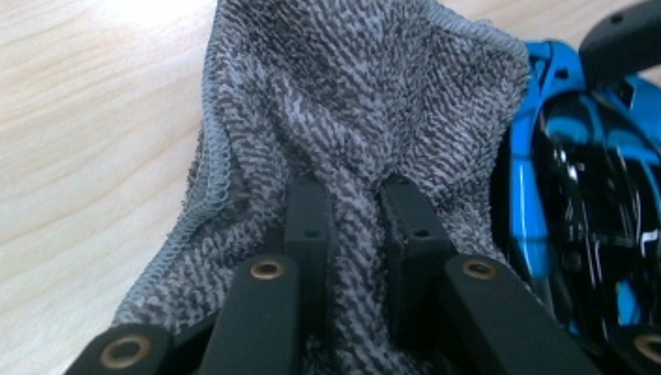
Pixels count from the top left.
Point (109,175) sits 0.117 m from the camera.
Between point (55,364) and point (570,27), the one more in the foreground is point (55,364).
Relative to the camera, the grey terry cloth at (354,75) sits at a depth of 0.088 m.
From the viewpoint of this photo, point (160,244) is 0.111 m away.
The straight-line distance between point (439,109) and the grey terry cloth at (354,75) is 0.024 m.
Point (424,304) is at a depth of 0.075 m.
